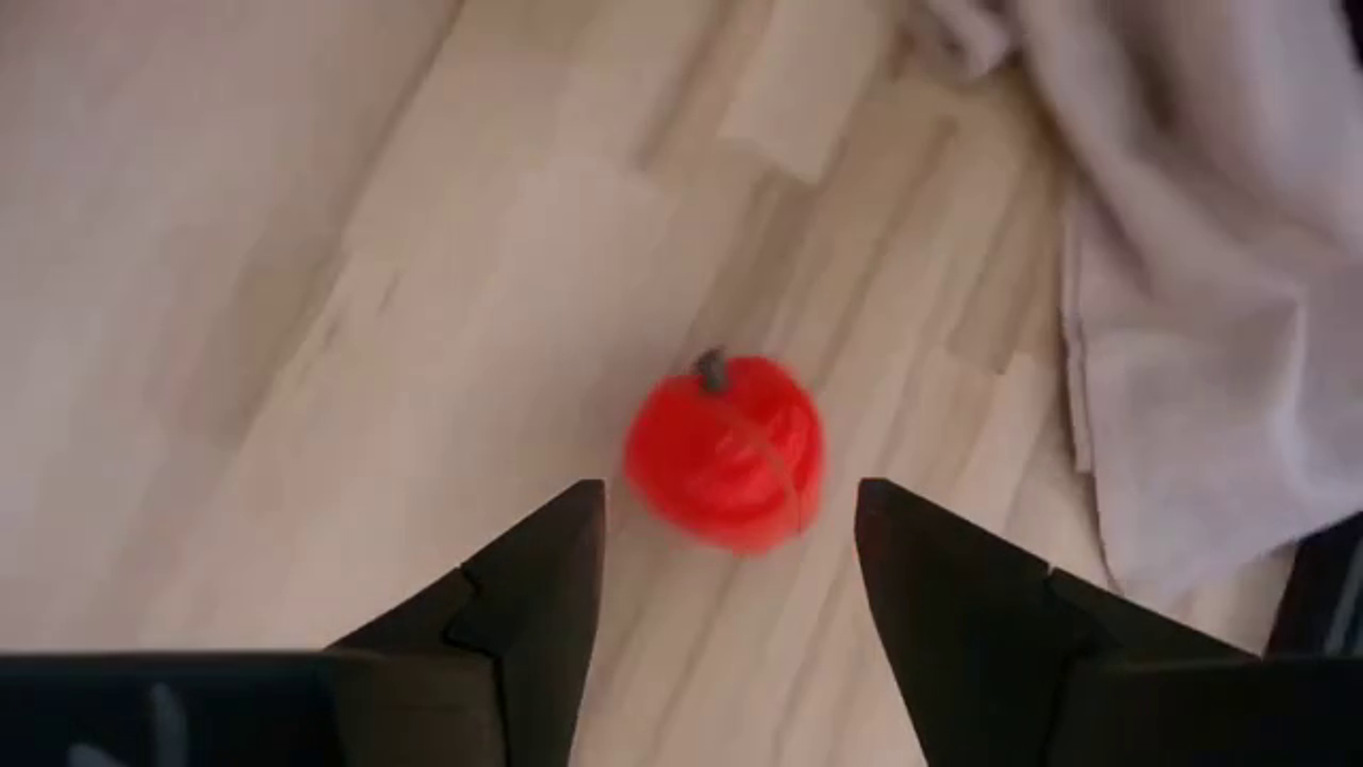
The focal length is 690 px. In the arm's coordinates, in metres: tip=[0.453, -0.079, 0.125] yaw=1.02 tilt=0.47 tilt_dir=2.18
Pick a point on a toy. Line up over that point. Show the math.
Toy: at (725, 452)
Going straight down, the gripper lands at: (649, 476)
Error right in the picture ≈ 0.019 m
Error up in the picture ≈ 0.007 m
Picture right, in the arm's axes = (cos(yaw), sin(yaw)) = (cos(1.02), sin(1.02)) = (0.523, 0.852)
Picture up, in the arm's axes = (-sin(yaw), cos(yaw)) = (-0.852, 0.523)
Move = error right × picture right + error up × picture up = 0.019 × (0.523, 0.852) + 0.007 × (-0.852, 0.523) = (0.004, 0.020) m
Target = tip + move = (0.453, -0.079) + (0.004, 0.020) = (0.457, -0.059) m
Distance to move = √(0.004² + 0.020²) = 0.02040 m
Already lined up (within 0.02 m)? 0.02040 ≥ 0.02, so no
